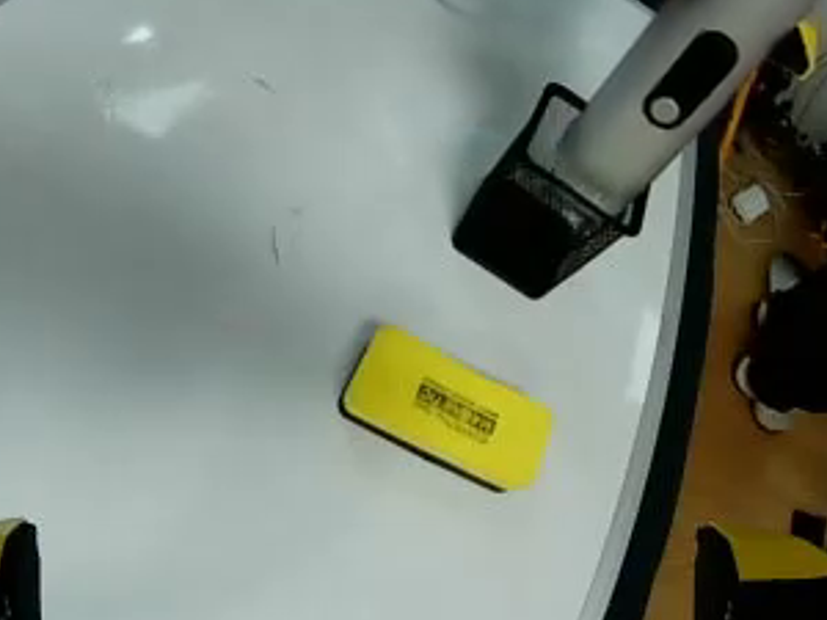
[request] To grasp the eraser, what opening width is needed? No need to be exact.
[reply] approximately 5 cm
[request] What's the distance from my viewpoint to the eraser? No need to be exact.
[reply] approximately 29 cm
